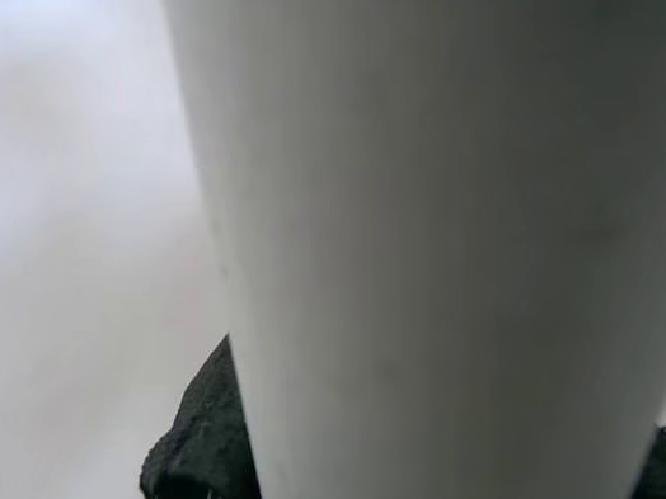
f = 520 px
The photo places pixel [341, 197] at a depth of 6 centimeters.
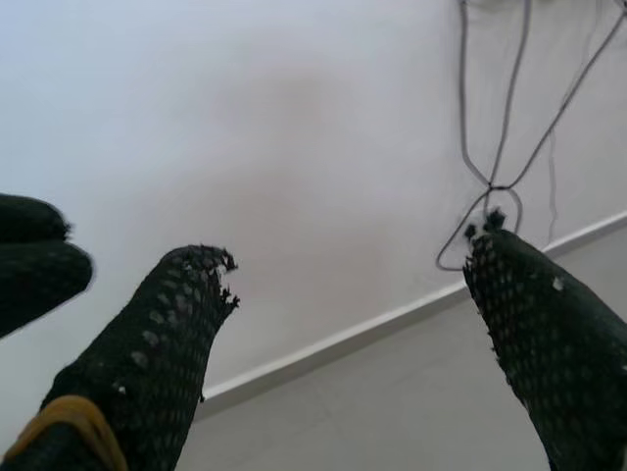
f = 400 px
The photo places pixel [339, 433] at a depth of 88 centimeters.
